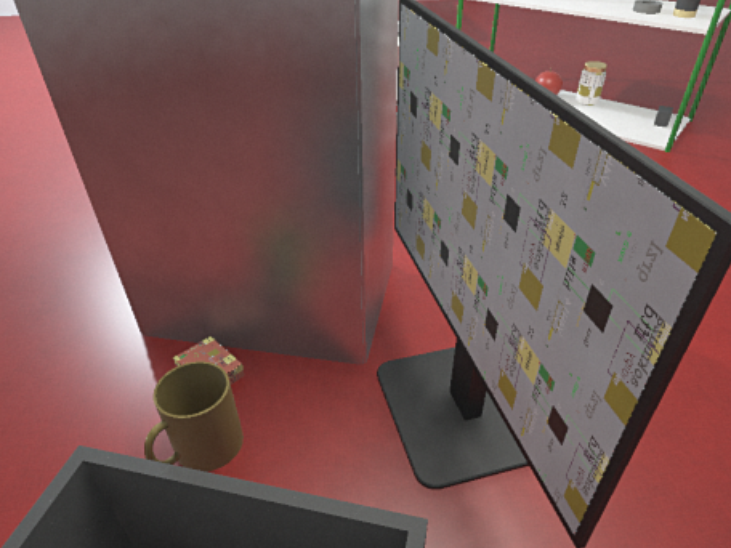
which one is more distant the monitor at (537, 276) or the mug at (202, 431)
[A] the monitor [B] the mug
B
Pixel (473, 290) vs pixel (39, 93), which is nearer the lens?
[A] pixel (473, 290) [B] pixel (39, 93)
A
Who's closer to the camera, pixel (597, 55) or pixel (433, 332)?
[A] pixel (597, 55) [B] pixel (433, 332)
B
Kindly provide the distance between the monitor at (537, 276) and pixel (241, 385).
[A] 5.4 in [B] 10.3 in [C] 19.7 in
C
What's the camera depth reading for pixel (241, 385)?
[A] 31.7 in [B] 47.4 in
A
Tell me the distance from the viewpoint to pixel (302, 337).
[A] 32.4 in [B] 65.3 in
A
